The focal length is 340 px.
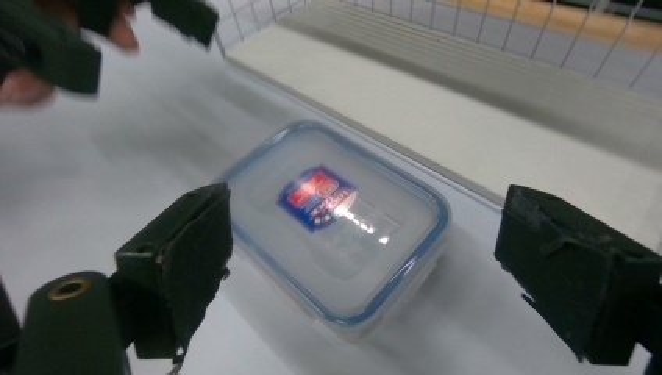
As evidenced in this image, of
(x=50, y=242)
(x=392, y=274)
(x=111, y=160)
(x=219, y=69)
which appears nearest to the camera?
(x=392, y=274)

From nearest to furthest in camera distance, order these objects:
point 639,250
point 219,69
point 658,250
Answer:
point 639,250
point 658,250
point 219,69

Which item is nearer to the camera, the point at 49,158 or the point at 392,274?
the point at 392,274

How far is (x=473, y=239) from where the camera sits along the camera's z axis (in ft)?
0.720

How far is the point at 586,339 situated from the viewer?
66mm

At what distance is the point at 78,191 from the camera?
0.921 feet

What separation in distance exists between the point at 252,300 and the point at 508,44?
0.328 m

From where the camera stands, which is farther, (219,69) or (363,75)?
(219,69)

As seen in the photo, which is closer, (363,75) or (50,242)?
(50,242)

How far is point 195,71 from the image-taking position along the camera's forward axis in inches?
14.72

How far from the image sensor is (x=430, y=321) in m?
0.192

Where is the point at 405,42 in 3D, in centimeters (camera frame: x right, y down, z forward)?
(7.6, -14.6, 34.3)

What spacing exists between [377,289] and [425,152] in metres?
0.132

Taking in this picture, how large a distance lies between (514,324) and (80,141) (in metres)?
0.384

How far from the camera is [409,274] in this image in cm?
16.1

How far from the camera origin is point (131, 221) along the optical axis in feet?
0.842

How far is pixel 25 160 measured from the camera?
311 mm

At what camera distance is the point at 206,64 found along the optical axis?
38.1 centimetres

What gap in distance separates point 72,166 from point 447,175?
1.047 feet

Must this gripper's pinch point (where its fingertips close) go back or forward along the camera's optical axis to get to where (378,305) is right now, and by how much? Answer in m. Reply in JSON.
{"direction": "forward", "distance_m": 0.040}

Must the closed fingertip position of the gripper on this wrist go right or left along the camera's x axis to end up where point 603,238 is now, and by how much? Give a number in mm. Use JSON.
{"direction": "right", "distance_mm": 45}

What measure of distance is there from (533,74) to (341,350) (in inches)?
10.87

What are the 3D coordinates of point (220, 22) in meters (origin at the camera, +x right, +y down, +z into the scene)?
(-0.142, -0.214, 0.439)

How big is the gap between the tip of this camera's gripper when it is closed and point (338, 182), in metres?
0.083

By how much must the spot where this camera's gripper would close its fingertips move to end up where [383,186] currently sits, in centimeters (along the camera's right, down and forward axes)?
(2.1, -0.7, 7.9)

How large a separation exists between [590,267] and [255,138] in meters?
0.269

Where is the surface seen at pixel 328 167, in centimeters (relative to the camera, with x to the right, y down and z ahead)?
(-0.1, -1.1, 20.3)
